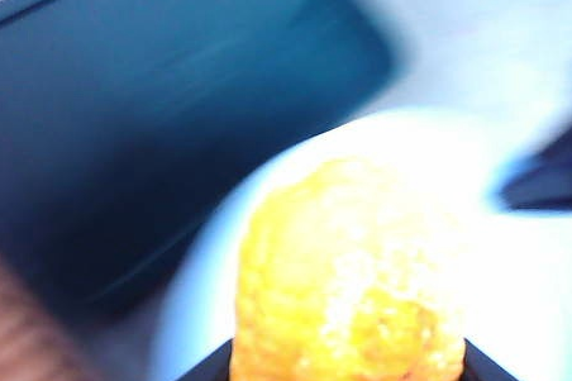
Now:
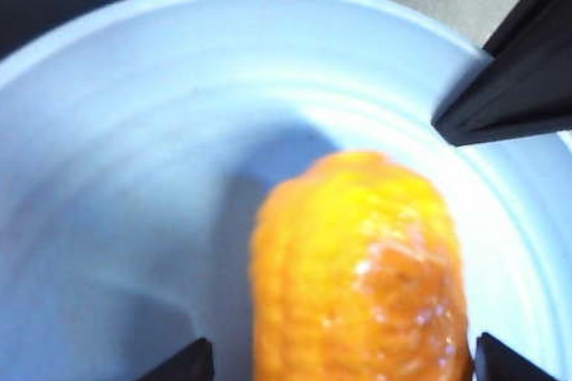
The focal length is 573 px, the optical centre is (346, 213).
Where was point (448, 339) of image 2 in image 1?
moved
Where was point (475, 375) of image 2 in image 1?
on the gripper
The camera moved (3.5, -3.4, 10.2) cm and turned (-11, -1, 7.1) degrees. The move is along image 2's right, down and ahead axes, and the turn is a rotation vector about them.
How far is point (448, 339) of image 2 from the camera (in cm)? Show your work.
In image 1: it moved, so can't triangulate
Depth ≈ 11.4 cm
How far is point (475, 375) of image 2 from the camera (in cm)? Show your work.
In image 1: it moves with the camera, so can't triangulate
Depth ≈ 12.0 cm
